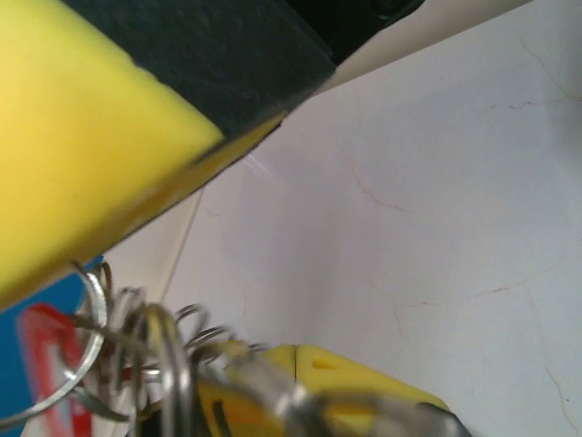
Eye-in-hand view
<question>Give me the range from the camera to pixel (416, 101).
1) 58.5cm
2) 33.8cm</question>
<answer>1) 58.5cm</answer>
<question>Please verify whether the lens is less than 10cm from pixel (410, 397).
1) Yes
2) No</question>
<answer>1) Yes</answer>
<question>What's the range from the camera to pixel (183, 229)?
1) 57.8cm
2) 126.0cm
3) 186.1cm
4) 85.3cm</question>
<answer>4) 85.3cm</answer>
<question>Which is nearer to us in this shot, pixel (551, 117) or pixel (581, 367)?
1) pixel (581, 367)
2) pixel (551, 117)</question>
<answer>1) pixel (581, 367)</answer>
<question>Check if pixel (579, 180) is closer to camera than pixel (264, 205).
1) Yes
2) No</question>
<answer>1) Yes</answer>
